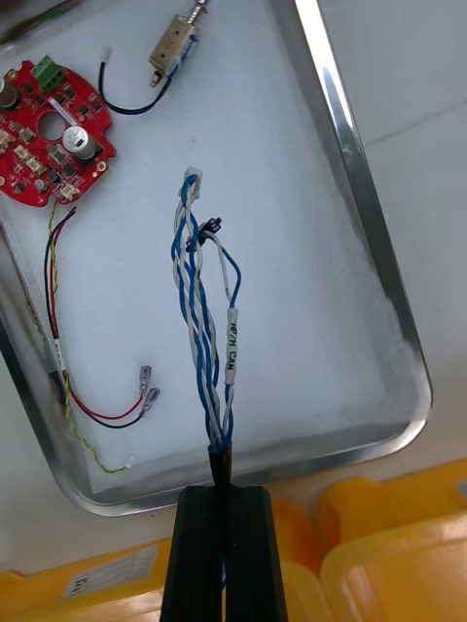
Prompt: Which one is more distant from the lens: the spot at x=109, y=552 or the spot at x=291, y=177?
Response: the spot at x=109, y=552

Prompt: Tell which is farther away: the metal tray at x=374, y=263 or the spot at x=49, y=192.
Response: the spot at x=49, y=192

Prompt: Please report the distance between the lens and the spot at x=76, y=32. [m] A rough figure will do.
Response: 0.25 m

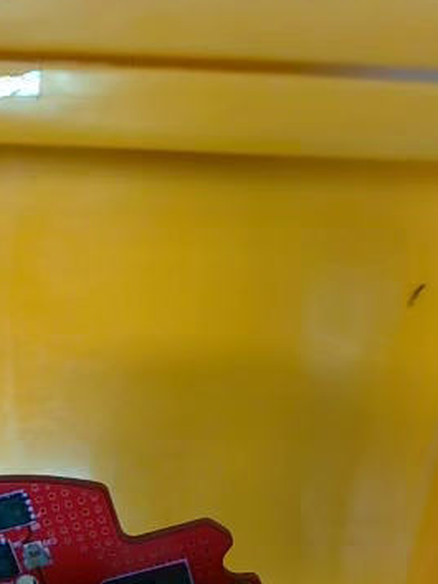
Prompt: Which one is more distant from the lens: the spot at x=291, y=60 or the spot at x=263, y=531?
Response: the spot at x=263, y=531

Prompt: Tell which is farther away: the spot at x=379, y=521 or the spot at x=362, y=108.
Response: the spot at x=379, y=521

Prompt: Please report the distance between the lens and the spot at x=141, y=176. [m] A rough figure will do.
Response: 0.19 m

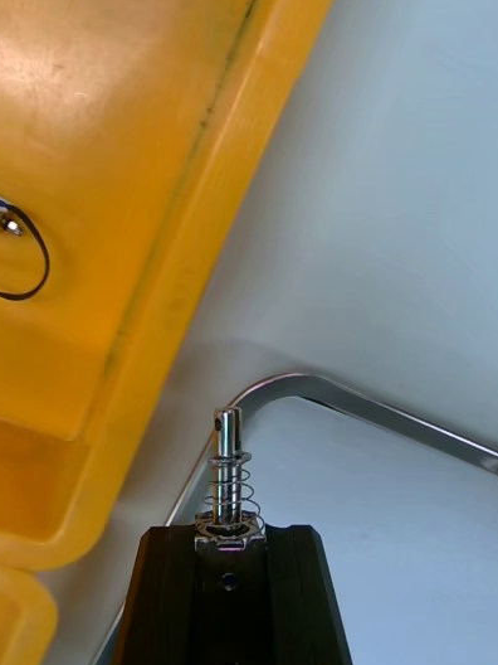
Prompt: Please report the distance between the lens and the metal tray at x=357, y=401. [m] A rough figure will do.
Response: 0.24 m

